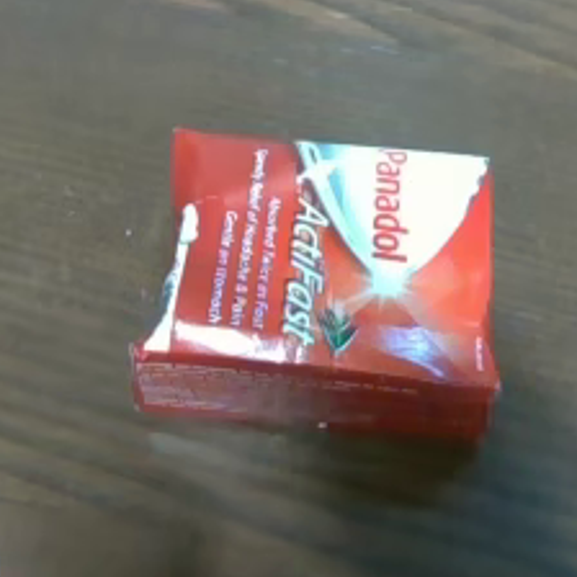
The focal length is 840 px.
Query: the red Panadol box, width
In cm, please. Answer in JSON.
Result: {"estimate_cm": 7.6}
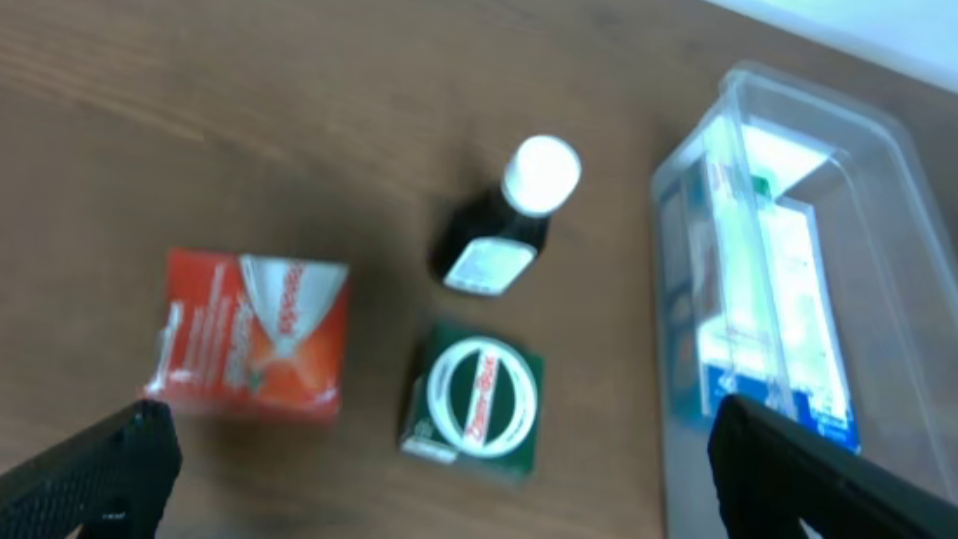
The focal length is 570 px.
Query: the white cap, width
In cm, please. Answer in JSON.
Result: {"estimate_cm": 3.0}
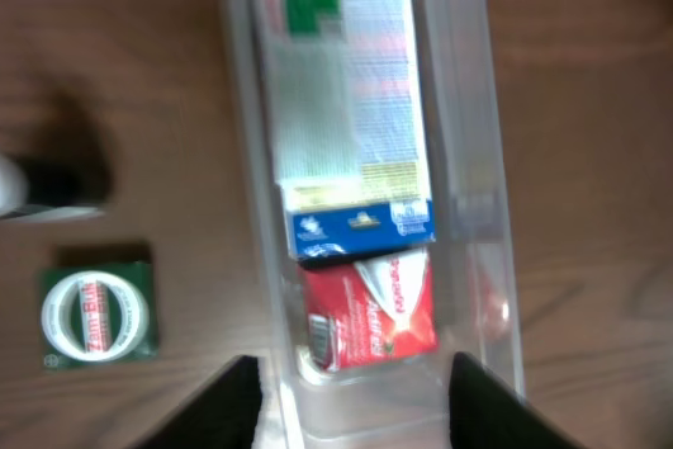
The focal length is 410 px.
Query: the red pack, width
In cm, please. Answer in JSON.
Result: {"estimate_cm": 8.7}
